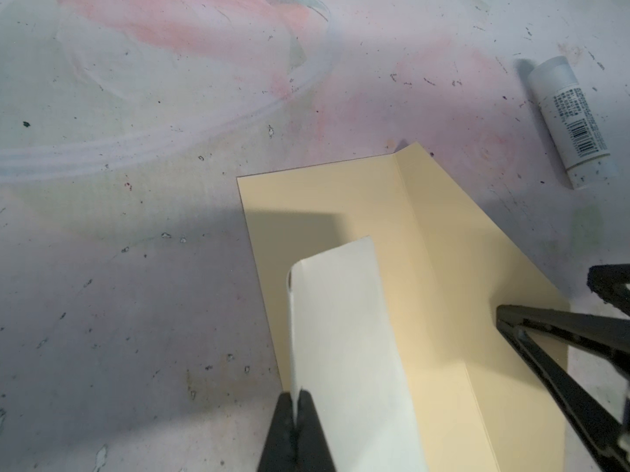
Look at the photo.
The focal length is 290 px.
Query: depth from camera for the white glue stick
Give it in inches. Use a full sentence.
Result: The depth of the white glue stick is 8.8 inches.
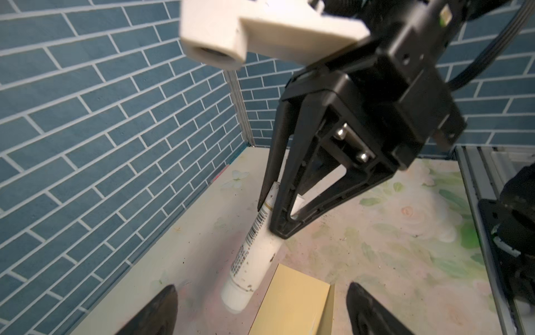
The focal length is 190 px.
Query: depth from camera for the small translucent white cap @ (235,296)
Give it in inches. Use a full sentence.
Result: The depth of the small translucent white cap @ (235,296) is 5.3 inches.
